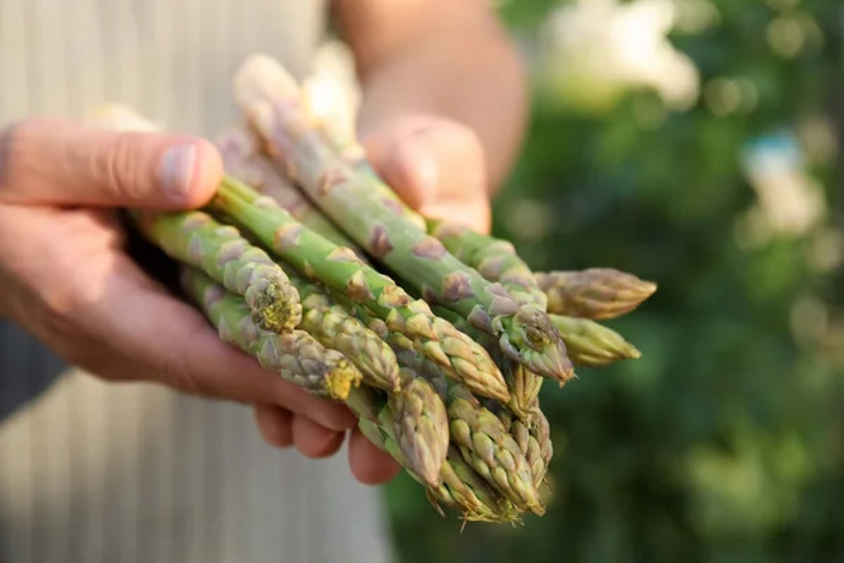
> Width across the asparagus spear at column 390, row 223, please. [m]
Approximately 0.017 m.
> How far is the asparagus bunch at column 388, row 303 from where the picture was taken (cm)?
Looks like 48.6 cm.
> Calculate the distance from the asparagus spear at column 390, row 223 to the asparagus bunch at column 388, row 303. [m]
Straight line: 0.060 m.
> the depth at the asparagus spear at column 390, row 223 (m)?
0.541 m.
